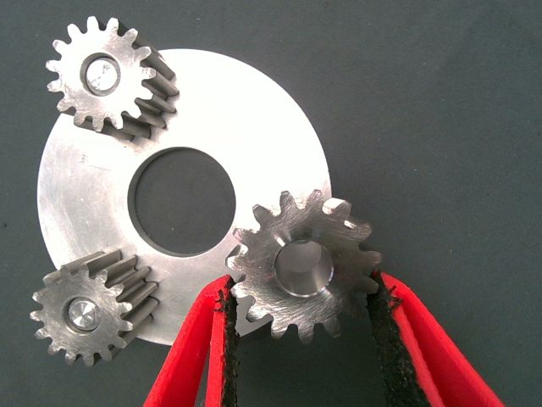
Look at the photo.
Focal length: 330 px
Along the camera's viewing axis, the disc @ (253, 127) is 143 millimetres out.
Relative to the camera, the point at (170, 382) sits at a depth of 64 millimetres.
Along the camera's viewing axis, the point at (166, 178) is 151 millimetres out.
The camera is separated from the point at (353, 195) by 149 millimetres.
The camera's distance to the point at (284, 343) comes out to 158 millimetres.
